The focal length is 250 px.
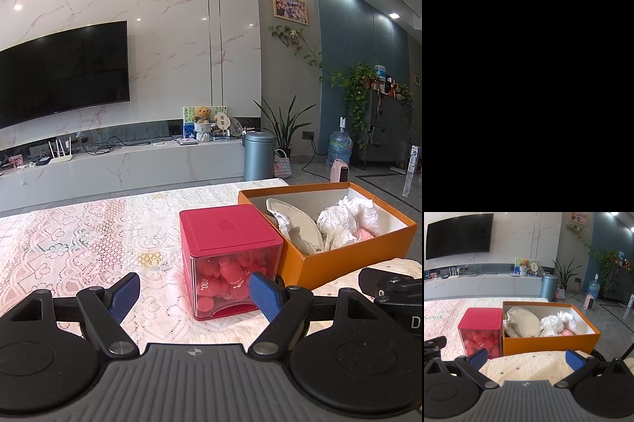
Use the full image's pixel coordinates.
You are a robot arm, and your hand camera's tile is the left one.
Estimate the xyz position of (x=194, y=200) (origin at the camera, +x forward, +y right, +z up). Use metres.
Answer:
(0.674, -0.047, 0.027)

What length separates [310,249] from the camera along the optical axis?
33.7 centimetres

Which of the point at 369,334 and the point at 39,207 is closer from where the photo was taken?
the point at 369,334

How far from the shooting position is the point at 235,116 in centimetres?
207.1

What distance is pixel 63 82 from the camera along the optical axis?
4.660 feet

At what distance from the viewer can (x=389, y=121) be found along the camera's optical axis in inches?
87.75

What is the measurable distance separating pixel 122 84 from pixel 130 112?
0.26 m

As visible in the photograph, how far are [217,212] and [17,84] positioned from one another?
2019mm

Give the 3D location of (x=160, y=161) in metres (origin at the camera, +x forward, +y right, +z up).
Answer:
(1.816, -0.386, 0.381)

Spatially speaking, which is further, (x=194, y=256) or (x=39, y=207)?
(x=39, y=207)

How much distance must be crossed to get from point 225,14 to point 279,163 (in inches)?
55.97

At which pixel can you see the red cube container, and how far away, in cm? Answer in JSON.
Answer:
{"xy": [228, 258], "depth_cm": 28.4}

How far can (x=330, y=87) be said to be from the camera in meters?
2.15

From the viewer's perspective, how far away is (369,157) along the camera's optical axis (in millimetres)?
2365

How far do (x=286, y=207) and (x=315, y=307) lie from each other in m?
0.37

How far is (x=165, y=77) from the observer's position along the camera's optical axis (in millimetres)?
1757

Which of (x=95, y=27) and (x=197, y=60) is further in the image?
(x=197, y=60)

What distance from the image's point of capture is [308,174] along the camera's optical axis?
2153 millimetres
